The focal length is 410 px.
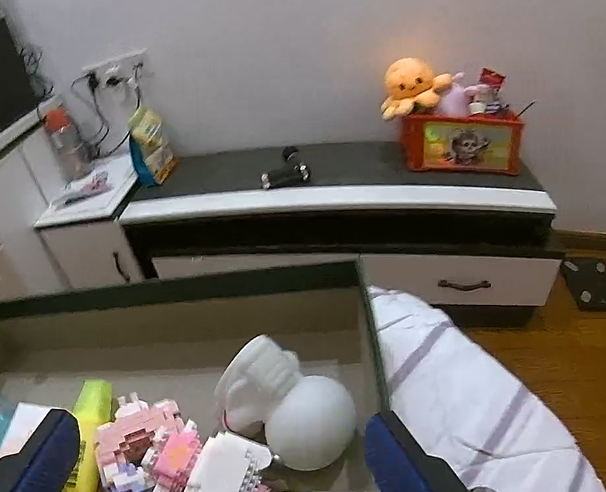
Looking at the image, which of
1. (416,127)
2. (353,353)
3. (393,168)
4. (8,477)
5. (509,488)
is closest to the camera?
(8,477)

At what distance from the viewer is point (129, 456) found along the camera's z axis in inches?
6.57

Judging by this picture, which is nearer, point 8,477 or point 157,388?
point 8,477

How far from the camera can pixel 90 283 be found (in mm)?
1190

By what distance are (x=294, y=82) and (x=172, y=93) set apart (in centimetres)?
38.1

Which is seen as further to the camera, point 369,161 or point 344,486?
point 369,161

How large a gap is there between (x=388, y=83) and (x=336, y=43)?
0.204 m

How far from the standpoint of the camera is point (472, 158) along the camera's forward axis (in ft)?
3.349

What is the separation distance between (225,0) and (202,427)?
1.150 meters

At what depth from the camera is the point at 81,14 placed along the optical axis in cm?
99.7

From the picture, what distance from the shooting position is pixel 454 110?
3.186ft

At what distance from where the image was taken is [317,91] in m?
1.169

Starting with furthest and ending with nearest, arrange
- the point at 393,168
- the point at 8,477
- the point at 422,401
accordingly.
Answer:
1. the point at 393,168
2. the point at 422,401
3. the point at 8,477

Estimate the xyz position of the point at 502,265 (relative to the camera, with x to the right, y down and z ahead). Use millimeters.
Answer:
(543, 31, 1004)

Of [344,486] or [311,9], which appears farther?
[311,9]

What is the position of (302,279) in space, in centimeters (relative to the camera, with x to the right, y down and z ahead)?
(-0.1, 1.9, 23.1)

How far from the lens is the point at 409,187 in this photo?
1000 mm

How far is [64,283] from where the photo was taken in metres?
1.173

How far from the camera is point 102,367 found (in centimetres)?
24.1

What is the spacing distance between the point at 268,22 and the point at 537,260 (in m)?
0.976

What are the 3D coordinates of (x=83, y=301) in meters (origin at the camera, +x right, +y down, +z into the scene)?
(-0.141, 0.034, 0.233)

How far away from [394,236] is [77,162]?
101.8 centimetres

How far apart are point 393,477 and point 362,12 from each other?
1185mm
